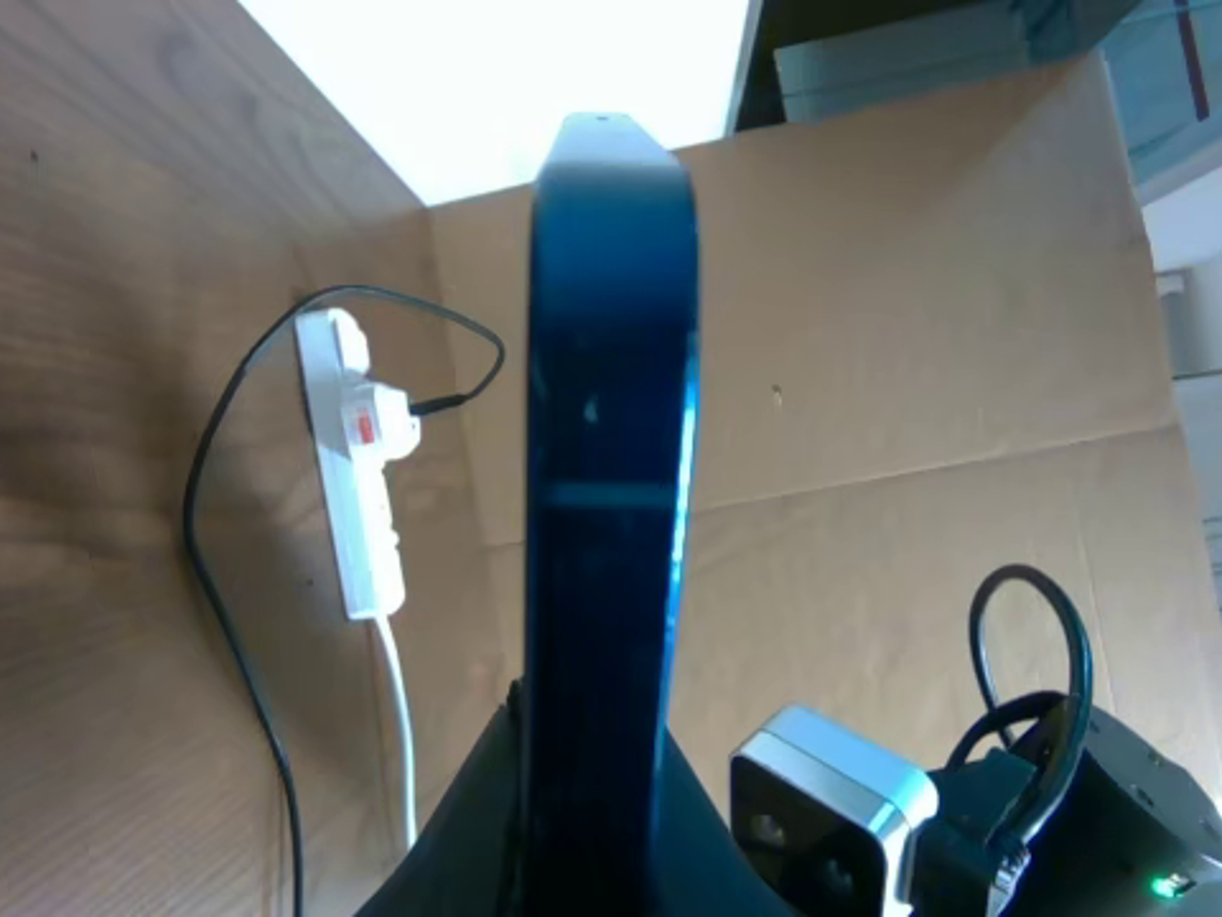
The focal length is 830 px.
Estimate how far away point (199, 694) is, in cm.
36.8
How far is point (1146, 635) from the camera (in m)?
0.850
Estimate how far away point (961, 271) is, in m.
0.874
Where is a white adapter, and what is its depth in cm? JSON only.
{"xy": [365, 429], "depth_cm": 52.6}
